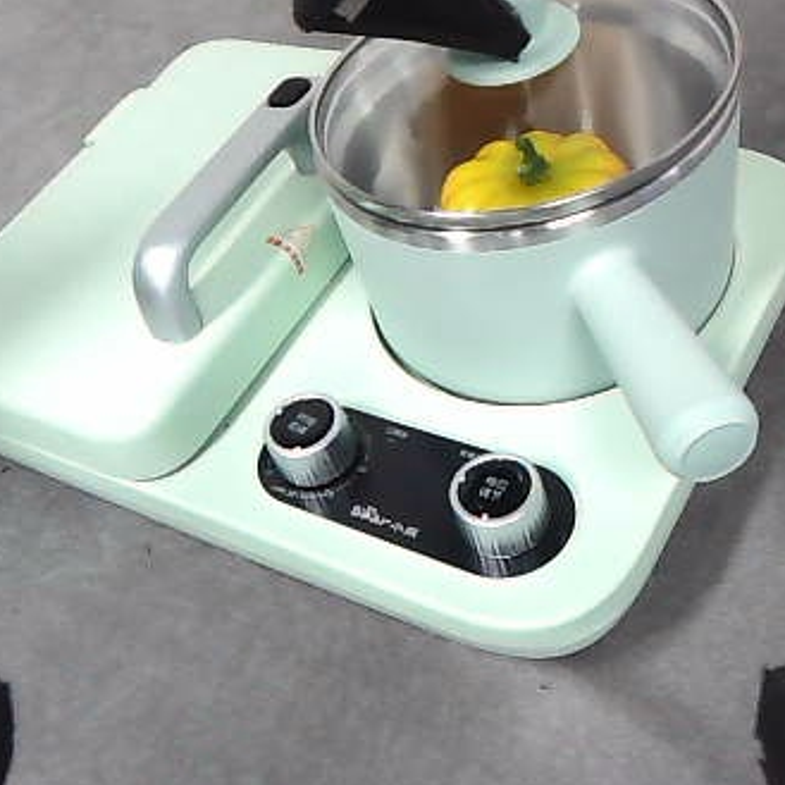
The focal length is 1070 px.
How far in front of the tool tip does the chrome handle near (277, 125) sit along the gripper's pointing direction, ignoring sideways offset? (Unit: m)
0.372 meters.
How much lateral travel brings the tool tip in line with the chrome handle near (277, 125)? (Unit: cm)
Estimate: 4.5 centimeters left.
